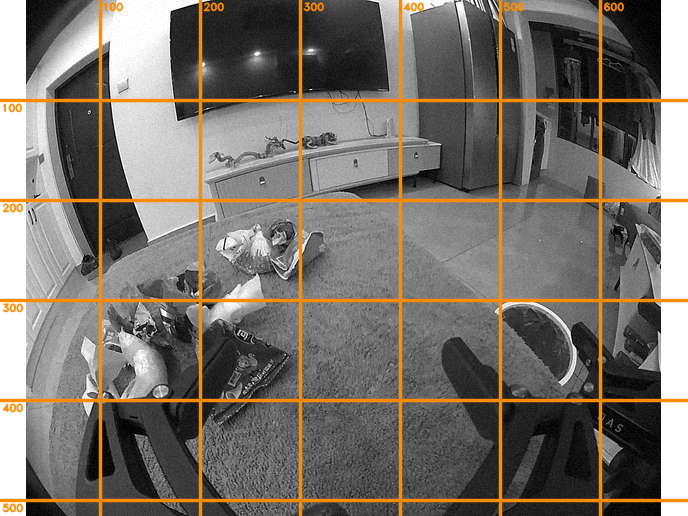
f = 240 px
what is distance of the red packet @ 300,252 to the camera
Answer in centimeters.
Around 28.8 centimeters.
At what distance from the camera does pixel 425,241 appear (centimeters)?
Around 123.5 centimeters.
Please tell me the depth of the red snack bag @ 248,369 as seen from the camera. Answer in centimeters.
Around 17.7 centimeters.
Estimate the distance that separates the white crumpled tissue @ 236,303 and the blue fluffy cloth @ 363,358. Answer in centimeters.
Around 13.0 centimeters.
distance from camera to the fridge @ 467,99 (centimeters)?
Around 136.9 centimeters.
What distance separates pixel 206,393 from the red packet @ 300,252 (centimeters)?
Around 22.5 centimeters.
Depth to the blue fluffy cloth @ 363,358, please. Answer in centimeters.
Around 19.5 centimeters.
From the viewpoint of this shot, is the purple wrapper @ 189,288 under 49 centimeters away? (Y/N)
Y.
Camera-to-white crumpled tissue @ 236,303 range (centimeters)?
Around 22.1 centimeters.
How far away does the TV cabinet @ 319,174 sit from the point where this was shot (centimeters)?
Around 150.5 centimeters.
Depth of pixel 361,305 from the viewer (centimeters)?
Around 24.5 centimeters.
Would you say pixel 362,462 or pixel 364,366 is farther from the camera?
Pixel 364,366.
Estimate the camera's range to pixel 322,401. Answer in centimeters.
Around 16.5 centimeters.
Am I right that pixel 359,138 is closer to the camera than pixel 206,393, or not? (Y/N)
N.
